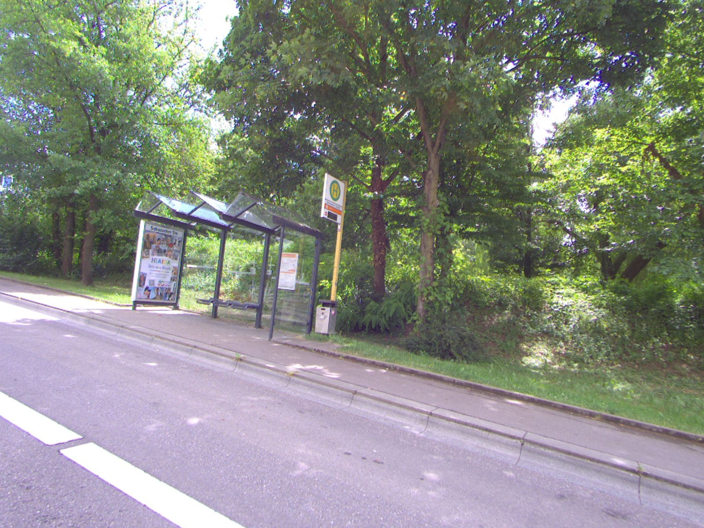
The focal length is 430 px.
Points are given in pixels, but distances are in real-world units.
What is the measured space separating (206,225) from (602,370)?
32.0 feet

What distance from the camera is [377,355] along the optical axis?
799 centimetres

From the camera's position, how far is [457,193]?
41.4 ft

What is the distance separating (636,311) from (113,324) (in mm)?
13214

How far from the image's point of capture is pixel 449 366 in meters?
7.77

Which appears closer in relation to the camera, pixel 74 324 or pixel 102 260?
pixel 74 324

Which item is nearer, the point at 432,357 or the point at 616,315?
the point at 432,357

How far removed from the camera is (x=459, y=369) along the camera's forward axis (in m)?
7.44

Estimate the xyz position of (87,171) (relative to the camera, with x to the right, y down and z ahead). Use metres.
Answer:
(-8.19, -2.74, 13.31)

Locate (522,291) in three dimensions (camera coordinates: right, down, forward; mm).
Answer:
(5272, 834, 13616)

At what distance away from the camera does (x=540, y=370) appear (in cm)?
962

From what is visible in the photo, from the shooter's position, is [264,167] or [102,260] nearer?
[264,167]

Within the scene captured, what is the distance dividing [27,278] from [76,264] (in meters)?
4.34

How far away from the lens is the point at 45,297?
10704mm

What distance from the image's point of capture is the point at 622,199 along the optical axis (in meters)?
11.9

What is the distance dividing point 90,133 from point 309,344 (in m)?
12.5

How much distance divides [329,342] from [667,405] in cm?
593

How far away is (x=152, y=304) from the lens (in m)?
11.3

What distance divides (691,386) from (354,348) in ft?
22.1

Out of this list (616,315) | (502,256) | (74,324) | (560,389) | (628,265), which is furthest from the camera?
(628,265)

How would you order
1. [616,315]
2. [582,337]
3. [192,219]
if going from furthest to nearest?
1. [616,315]
2. [582,337]
3. [192,219]

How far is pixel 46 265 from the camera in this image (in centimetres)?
1907

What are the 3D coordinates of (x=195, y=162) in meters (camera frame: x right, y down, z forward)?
(-8.05, -4.98, 22.14)
